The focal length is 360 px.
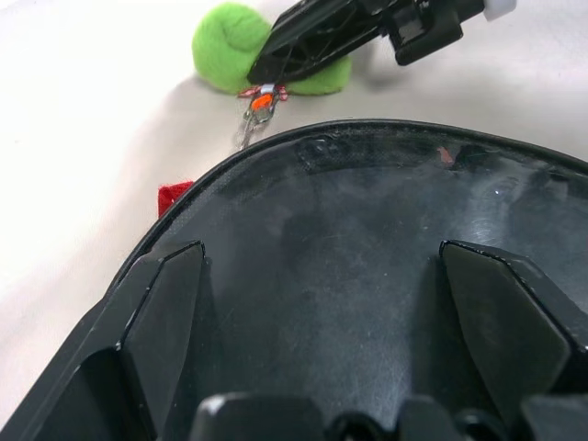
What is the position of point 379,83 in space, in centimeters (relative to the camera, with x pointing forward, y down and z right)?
(18.6, -7.2, 4.4)

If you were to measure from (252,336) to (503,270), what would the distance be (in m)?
0.06

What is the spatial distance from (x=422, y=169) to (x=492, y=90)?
0.08 metres

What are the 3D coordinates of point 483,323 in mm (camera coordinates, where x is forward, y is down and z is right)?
(80, 23, 42)

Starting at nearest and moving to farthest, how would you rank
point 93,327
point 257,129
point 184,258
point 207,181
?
point 93,327, point 184,258, point 207,181, point 257,129

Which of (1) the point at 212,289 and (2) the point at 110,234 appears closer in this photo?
(1) the point at 212,289

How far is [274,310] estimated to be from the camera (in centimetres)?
10.3

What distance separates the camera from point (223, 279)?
0.355 ft

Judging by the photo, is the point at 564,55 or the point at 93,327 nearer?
the point at 93,327

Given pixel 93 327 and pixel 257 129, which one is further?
pixel 257 129

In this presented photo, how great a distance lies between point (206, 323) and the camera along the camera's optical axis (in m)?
0.10

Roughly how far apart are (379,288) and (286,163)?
0.06m

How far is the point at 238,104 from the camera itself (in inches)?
7.45

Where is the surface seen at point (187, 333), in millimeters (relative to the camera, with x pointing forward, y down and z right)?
(85, 26, -25)

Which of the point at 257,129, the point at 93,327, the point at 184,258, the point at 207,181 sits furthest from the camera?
the point at 257,129

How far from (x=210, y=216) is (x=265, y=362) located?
0.161ft

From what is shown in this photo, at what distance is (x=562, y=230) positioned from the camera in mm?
113

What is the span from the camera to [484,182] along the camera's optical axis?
0.404 ft

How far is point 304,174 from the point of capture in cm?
13.1

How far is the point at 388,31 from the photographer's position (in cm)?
15.6

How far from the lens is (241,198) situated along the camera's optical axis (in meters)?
0.12

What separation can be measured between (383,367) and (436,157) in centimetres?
7.7
